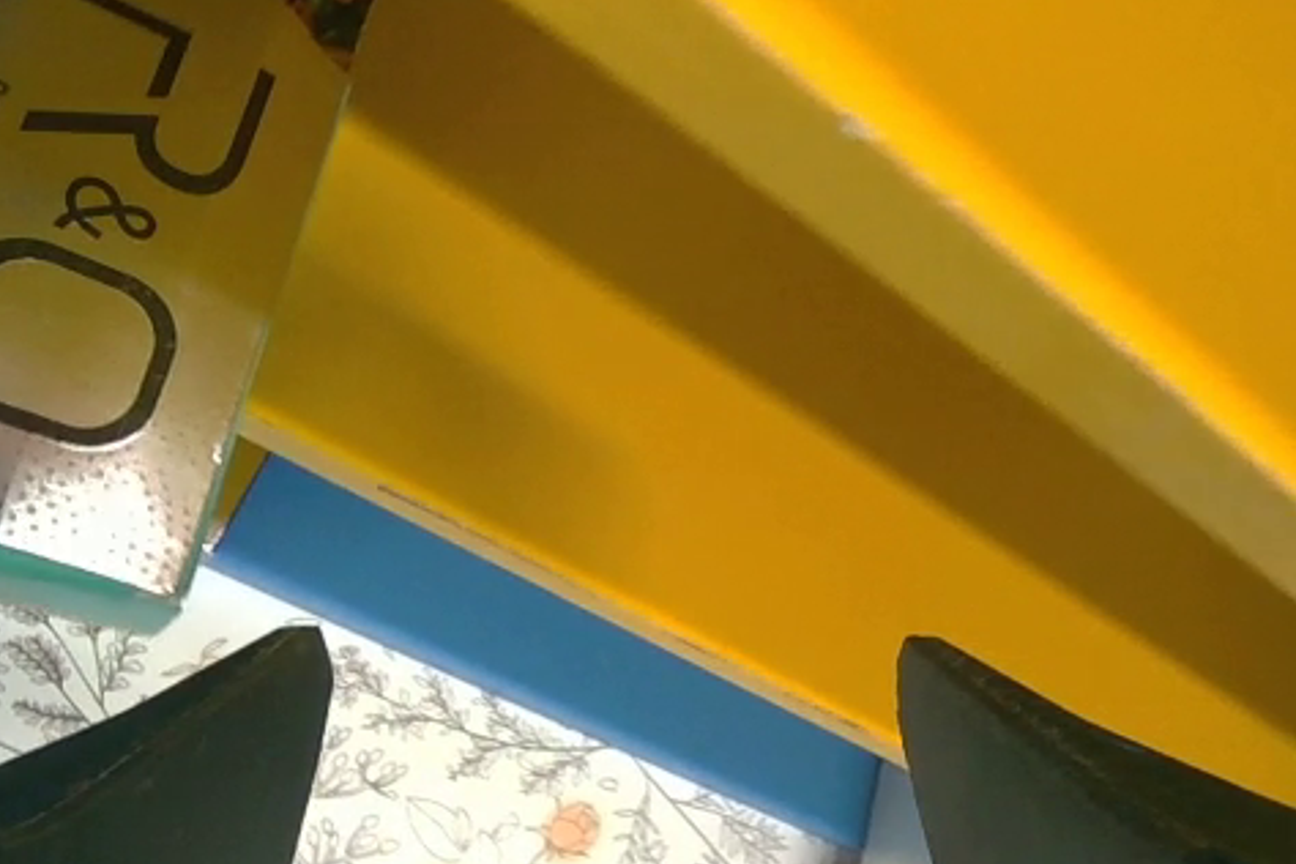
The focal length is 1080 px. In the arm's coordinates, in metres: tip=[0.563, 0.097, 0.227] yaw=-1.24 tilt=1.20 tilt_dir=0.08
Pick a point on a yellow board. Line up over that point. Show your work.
Yellow board: at (559, 340)
Spot straight below the gripper: (446, 687)
Gap right in the picture ≈ 0.019 m
Gap up in the picture ≈ 0.071 m
Picture right, in the arm's axes = (cos(yaw), sin(yaw)) = (cos(-1.24), sin(-1.24)) = (0.325, -0.946)
Picture up, in the arm's axes = (-sin(yaw), cos(yaw)) = (0.946, 0.325)
Move = gap right × picture right + gap up × picture up = 0.019 × (0.325, -0.946) + 0.071 × (0.946, 0.325) = (0.073, 0.005) m
Target = tip + move = (0.563, 0.097) + (0.073, 0.005) = (0.636, 0.102) m
Distance to move = √(0.073² + 0.005²) = 0.073 m
Lined up already (within 0.02 m)? 0.073 ≥ 0.02, so no
